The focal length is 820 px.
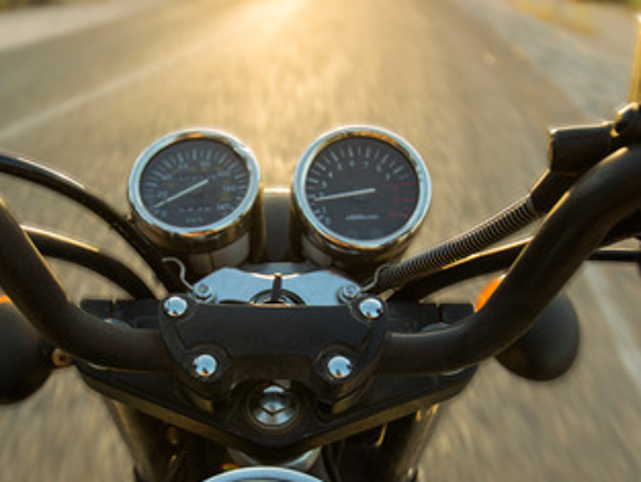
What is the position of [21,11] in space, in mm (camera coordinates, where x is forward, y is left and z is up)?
(17403, 6463, 4929)

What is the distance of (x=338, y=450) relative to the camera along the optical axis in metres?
1.42

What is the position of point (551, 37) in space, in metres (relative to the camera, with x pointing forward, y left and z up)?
(13.88, -3.70, 3.26)

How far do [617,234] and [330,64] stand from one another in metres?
9.49

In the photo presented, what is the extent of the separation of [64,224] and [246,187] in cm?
333

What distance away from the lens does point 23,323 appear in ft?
3.99

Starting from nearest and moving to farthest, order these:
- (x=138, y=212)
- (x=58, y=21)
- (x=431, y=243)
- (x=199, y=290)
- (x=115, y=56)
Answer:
1. (x=199, y=290)
2. (x=138, y=212)
3. (x=431, y=243)
4. (x=115, y=56)
5. (x=58, y=21)

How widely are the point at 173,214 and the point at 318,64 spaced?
896cm

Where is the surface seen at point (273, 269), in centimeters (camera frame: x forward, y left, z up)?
(122, 7, -4)

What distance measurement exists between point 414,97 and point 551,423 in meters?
5.76

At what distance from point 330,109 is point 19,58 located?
491 centimetres

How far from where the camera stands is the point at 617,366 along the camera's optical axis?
348cm

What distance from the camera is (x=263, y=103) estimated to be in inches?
310

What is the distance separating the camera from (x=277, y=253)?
1482 millimetres

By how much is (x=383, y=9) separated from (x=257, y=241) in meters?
16.8

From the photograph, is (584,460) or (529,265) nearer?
(529,265)

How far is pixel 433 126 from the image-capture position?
23.6 feet

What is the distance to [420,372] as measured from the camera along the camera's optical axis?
35.4 inches

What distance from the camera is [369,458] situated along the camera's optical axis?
59.1 inches

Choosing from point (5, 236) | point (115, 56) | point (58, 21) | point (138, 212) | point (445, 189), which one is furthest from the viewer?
point (58, 21)

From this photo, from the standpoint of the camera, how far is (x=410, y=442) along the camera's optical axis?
1397mm

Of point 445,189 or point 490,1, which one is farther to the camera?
point 490,1

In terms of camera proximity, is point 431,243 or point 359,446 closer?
point 359,446
